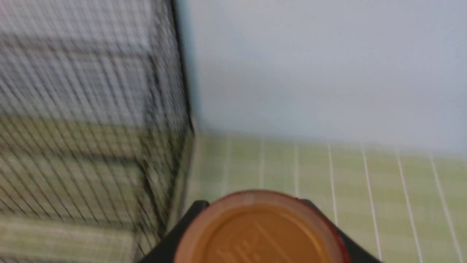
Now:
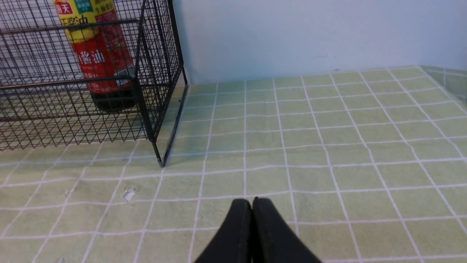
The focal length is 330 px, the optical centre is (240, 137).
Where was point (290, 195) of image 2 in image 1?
out of view
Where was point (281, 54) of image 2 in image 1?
[313, 122]
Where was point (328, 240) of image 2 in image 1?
out of view
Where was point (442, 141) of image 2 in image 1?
out of view
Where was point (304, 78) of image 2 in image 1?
[334, 151]
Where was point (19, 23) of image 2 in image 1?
out of view
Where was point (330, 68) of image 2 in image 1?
[366, 142]
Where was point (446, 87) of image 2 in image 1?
out of view
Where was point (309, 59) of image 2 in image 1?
[345, 131]
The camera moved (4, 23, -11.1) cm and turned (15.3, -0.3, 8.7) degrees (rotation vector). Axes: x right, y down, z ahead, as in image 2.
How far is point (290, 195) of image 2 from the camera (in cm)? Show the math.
Match in image 1: out of view, so can't triangulate
Depth by eye ≈ 34.9 cm
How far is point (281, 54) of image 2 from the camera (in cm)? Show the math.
Match in image 1: (313, 122)
Lens distortion: small
Corrected for the turn = (313, 122) rotated by (-15.3, 0.3, -8.7) degrees = (320, 200)
Parallax in y = 200 - 54 = 146 px
Pixels from centre = 200 - 137 = 63 px
Depth = (focal length * move down - pixels from centre * move ahead) / parallax = (330 * 23 - 63 * (-11.1)) / 146 = (7590 - (-699.3)) / 146 = 8289.3 / 146 = 56.8 cm
